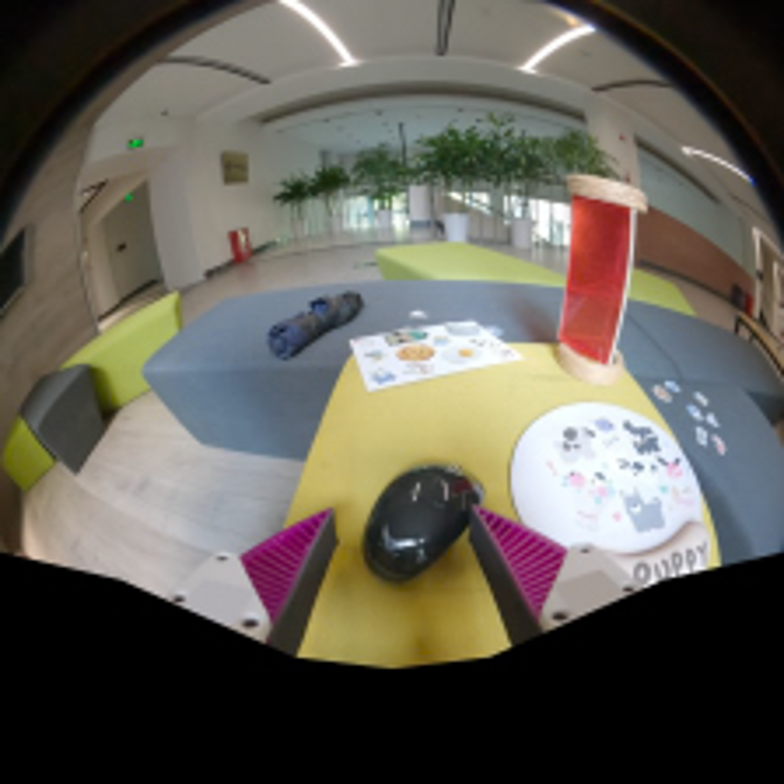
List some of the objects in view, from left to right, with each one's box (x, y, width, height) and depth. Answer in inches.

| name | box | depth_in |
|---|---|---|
| red fire extinguisher box | [228, 228, 24, 34] | 165.9 |
| folded blue umbrella | [270, 290, 94, 70] | 20.4 |
| green potted plant | [273, 175, 39, 63] | 200.0 |
| green potted plant | [308, 164, 42, 67] | 195.5 |
| green potted plant | [350, 144, 60, 84] | 188.8 |
| white sticker sheet | [350, 322, 175, 70] | 16.1 |
| black computer mouse | [364, 466, 119, 115] | 7.0 |
| small sticker | [371, 368, 25, 17] | 14.7 |
| green upholstered bench | [374, 242, 319, 73] | 41.8 |
| green potted plant | [416, 126, 70, 116] | 111.1 |

